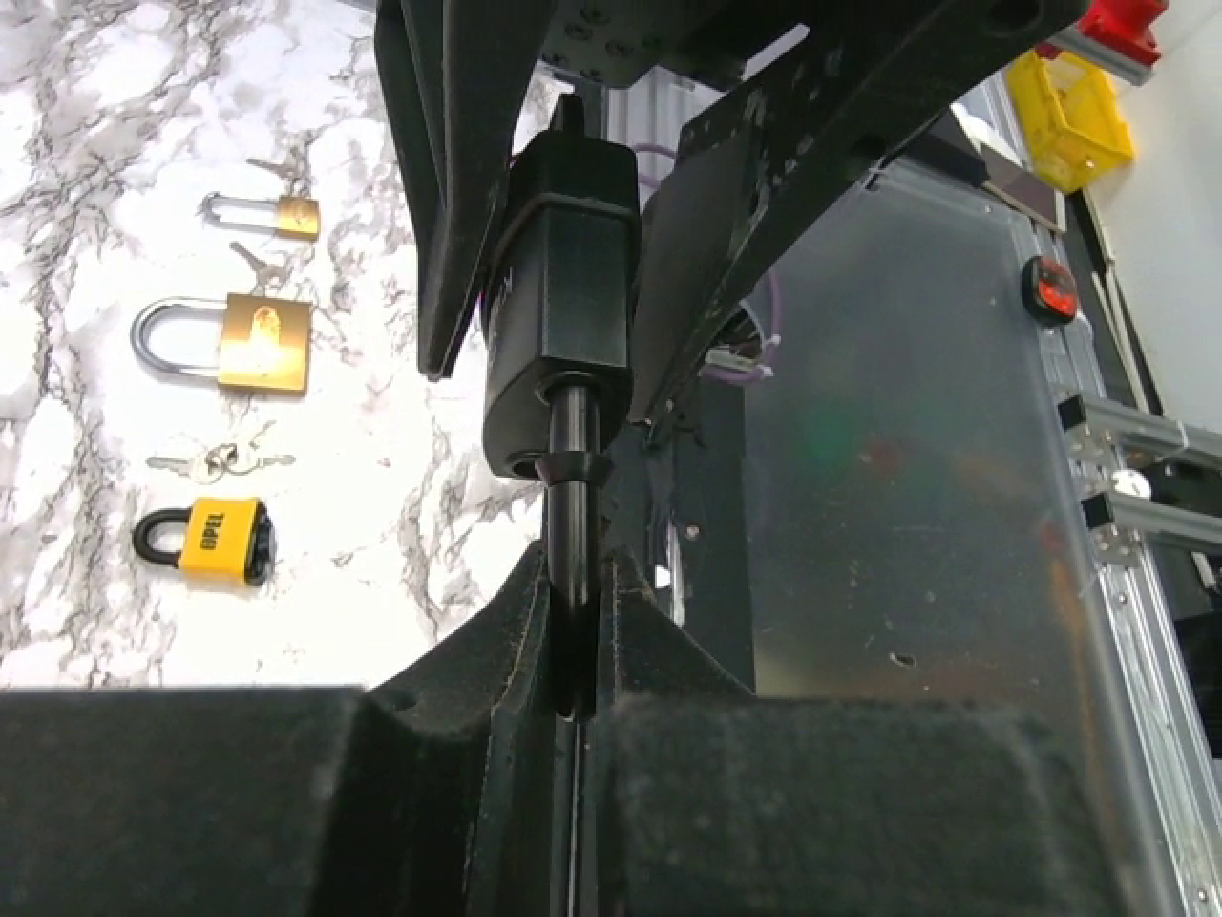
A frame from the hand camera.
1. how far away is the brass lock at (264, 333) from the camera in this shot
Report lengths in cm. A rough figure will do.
Maybe 47 centimeters.
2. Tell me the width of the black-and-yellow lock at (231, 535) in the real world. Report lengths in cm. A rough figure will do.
Around 4 centimeters, I'd say.
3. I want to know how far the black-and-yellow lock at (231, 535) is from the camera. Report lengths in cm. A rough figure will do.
41 centimeters.
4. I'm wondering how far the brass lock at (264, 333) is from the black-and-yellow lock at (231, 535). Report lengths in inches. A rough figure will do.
Straight line: 6 inches.
